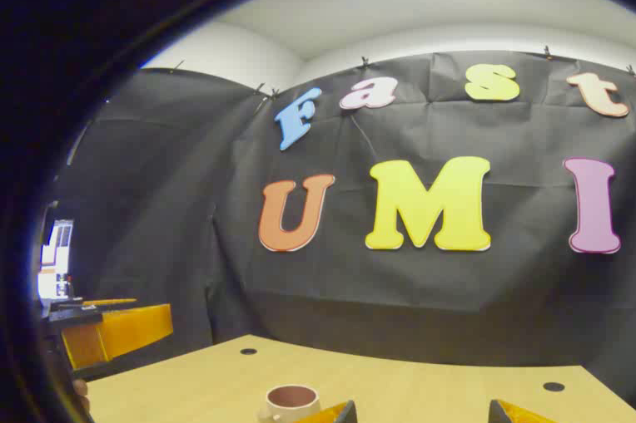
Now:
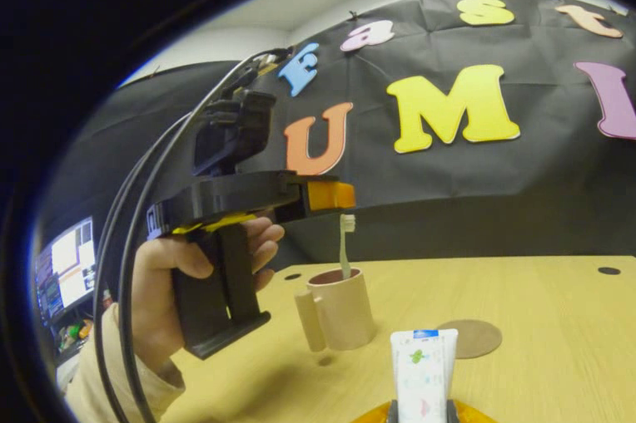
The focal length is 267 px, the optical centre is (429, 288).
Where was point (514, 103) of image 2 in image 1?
[492, 207]
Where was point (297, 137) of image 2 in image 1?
[274, 201]
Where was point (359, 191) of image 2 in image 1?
[324, 281]
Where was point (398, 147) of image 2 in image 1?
[369, 241]
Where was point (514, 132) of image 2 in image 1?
[485, 243]
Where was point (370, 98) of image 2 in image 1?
[352, 176]
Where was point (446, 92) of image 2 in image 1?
[427, 186]
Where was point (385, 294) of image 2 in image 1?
[337, 397]
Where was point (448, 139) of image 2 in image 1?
[419, 242]
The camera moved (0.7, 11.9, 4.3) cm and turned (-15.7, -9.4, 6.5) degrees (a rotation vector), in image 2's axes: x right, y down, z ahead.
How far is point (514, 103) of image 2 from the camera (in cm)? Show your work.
Match in image 1: (492, 207)
Lens distortion: too large to triangulate
Depth ≈ 51.2 cm
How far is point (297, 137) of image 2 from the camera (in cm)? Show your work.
Match in image 1: (274, 201)
Lens distortion: too large to triangulate
Depth ≈ 76.5 cm
